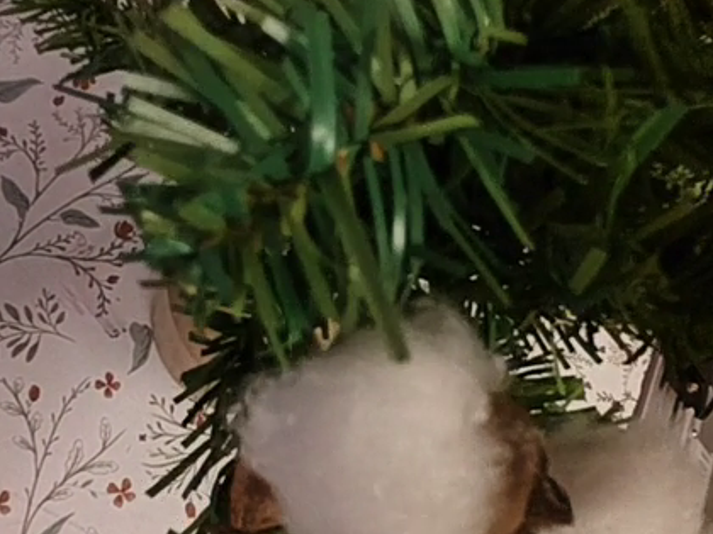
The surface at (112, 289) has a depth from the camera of 11.5 in.
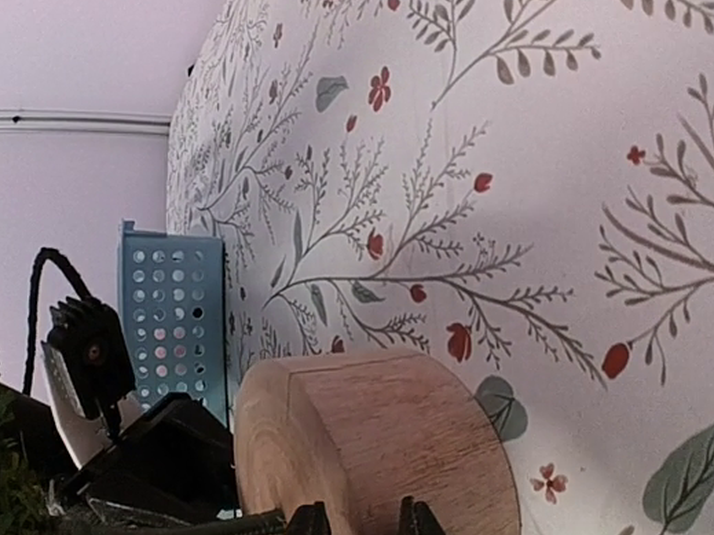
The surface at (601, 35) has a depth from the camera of 3.6 in.
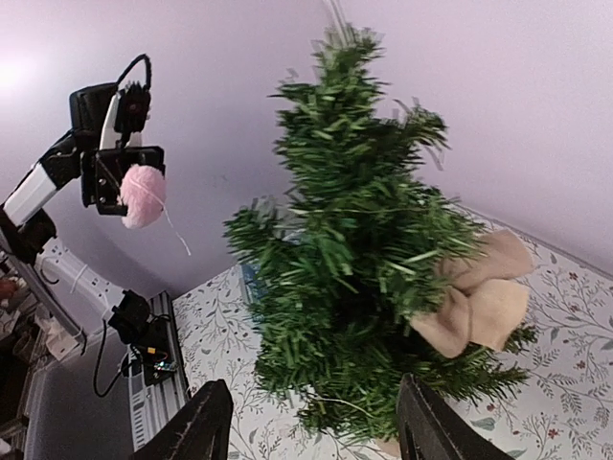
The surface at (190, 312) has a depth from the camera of 28.5 in.
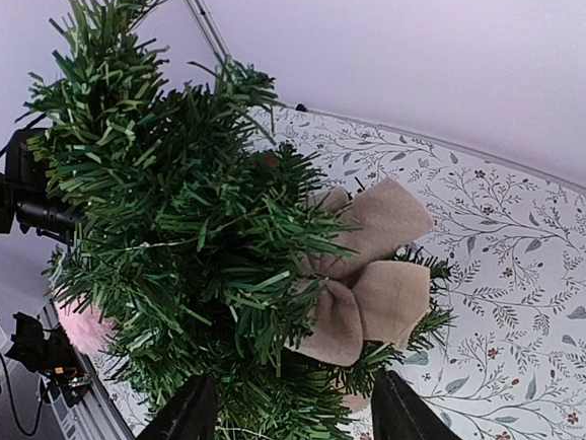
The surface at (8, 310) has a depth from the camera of 24.5 in.
